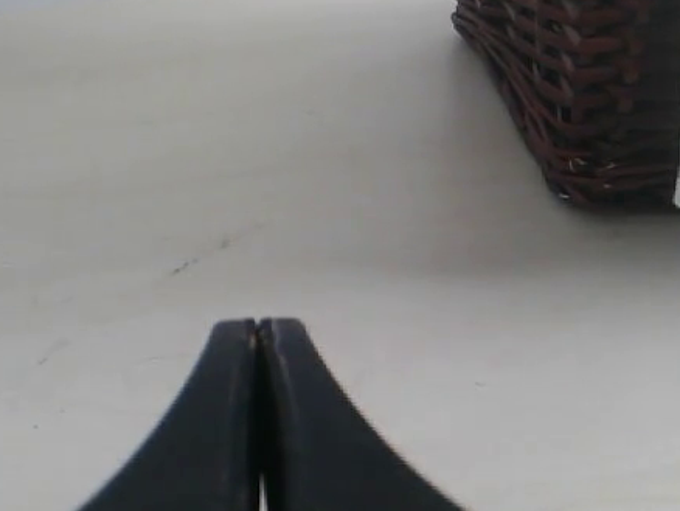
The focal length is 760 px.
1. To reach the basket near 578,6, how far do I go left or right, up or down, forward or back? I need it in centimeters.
14.7 centimeters to the right, 2.0 centimeters up and 25.1 centimeters forward, gripper frame.
